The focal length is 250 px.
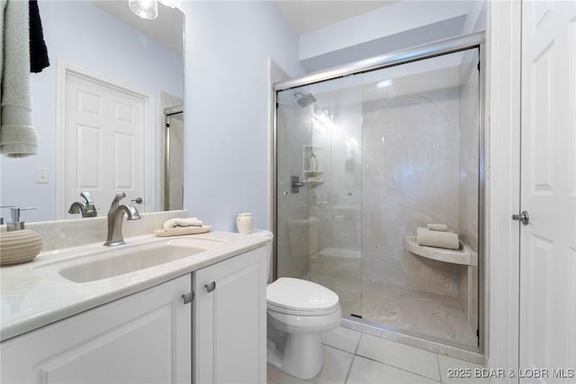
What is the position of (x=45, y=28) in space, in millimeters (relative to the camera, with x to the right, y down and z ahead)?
(-835, -562, 850)

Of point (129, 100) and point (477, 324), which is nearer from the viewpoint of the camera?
point (129, 100)

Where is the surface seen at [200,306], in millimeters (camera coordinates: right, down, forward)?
(-260, 337, 730)

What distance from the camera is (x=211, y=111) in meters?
1.46

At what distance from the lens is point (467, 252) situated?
1.88 meters

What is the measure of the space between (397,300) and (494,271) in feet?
3.50

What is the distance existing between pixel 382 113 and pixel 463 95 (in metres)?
0.69

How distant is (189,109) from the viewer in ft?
4.37

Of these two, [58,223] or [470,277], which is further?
[470,277]

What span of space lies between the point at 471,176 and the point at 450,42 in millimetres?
898

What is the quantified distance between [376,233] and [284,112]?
4.99 feet

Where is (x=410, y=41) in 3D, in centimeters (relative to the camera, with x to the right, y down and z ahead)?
(112, -137, 224)

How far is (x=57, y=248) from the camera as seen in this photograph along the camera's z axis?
857mm

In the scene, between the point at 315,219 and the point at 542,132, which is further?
the point at 315,219

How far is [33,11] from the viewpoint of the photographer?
0.79 meters

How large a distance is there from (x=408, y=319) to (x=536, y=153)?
1.39 m

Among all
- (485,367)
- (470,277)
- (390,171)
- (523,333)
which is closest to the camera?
(523,333)

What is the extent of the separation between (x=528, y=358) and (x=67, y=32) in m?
2.30

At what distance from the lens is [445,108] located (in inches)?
89.8

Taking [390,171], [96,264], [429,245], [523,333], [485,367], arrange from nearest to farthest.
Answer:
[96,264]
[523,333]
[485,367]
[429,245]
[390,171]

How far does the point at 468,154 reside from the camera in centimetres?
184

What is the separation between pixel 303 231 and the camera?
243 centimetres

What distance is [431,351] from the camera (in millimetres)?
1522
